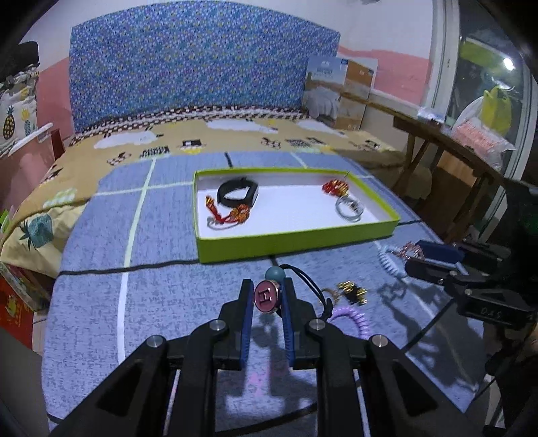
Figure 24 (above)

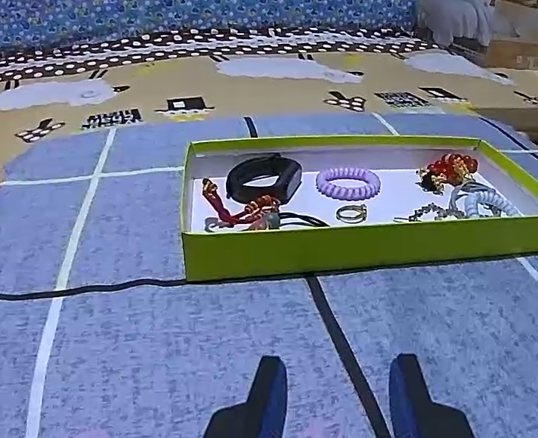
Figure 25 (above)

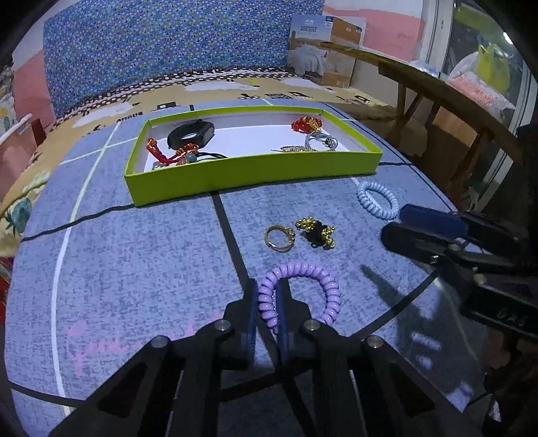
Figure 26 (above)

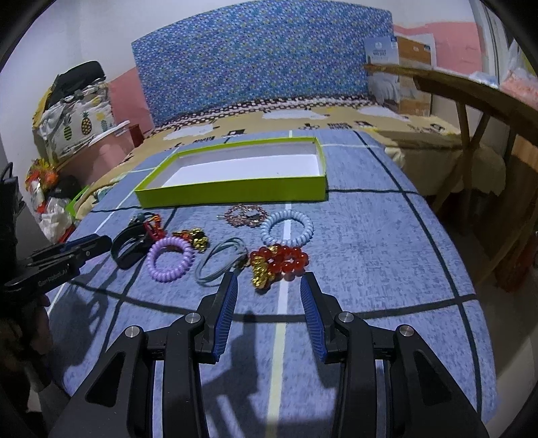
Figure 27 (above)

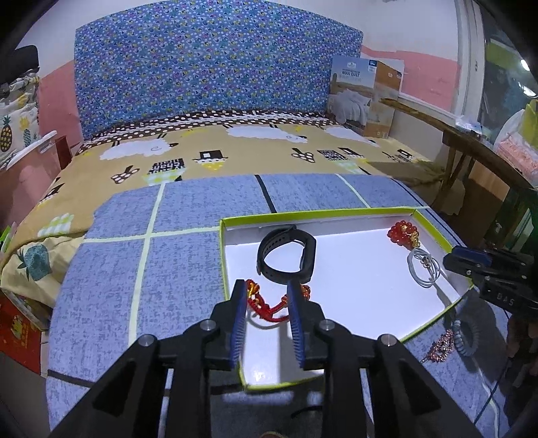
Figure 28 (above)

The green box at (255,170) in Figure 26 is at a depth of 17.7 centimetres.
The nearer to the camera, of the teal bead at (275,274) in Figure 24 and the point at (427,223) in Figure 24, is the teal bead at (275,274) in Figure 24.
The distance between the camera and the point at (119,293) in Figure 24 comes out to 15.5 centimetres.
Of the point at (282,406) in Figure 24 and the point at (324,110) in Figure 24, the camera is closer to the point at (282,406) in Figure 24.
